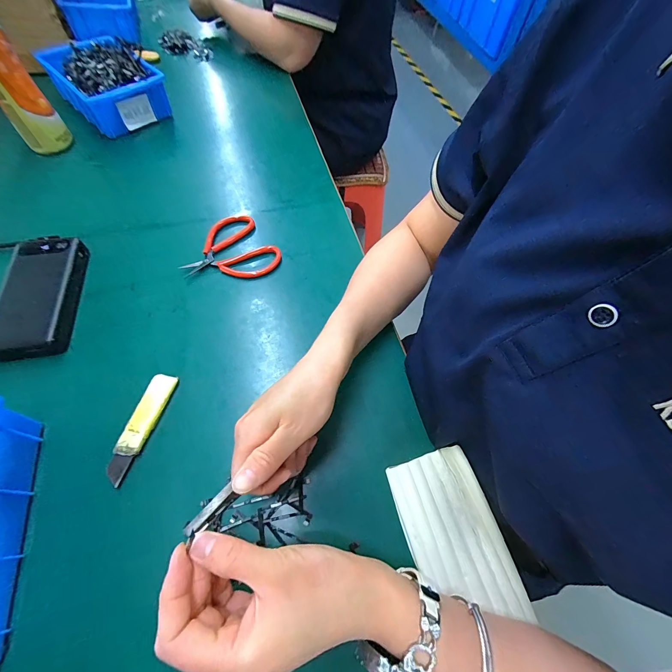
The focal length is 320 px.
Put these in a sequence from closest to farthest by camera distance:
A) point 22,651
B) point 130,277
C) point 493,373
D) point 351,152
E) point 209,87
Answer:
point 493,373 → point 22,651 → point 130,277 → point 209,87 → point 351,152

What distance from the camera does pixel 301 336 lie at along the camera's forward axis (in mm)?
384

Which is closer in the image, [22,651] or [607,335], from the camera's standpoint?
[607,335]

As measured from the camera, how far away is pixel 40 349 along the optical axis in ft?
1.145

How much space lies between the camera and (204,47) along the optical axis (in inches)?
30.61

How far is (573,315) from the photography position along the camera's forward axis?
0.170m

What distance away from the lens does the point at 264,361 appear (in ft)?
1.194

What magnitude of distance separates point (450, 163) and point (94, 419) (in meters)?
0.426

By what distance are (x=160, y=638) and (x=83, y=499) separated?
178 millimetres

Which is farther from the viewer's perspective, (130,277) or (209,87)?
(209,87)

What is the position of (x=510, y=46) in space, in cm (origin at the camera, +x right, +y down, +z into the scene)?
(85.0, -140.7, 157.6)

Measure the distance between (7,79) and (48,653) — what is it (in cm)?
68.5

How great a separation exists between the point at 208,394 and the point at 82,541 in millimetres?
153

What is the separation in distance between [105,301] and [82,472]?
0.199 m

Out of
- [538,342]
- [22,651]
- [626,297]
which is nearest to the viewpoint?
[626,297]

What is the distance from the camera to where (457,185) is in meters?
0.292

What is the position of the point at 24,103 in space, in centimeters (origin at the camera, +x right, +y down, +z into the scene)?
(-46.8, -34.9, 48.7)

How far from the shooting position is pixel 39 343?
34.6 cm

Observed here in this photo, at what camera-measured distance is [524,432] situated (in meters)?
0.194

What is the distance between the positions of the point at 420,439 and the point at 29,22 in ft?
3.556

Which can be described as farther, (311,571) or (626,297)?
(311,571)

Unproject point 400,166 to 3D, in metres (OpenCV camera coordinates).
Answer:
(0.198, -0.525, 1.003)

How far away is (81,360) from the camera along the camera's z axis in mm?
354
